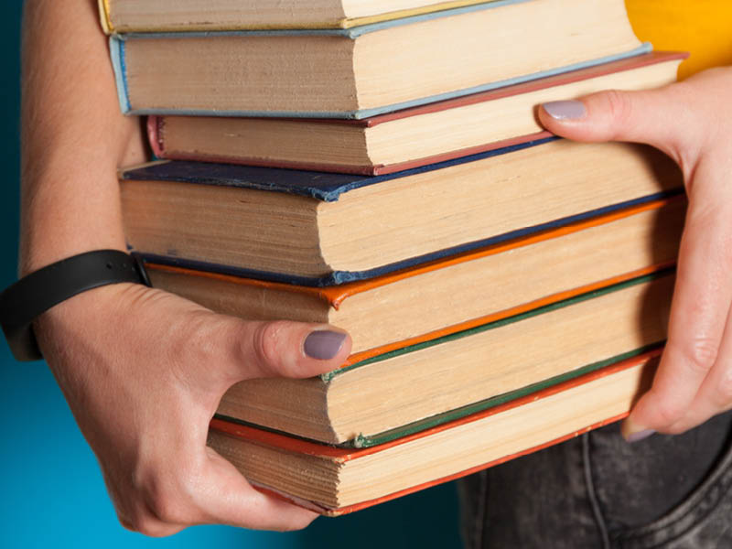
the spot at pixel (x=503, y=358) depth: 22 inches.
straight-line distance the book cover near (x=418, y=111) to the blue book cover near (x=331, y=192): 2 inches.
distance between the spot at pixel (x=559, y=321) and the book near (x=376, y=207): 4 inches.
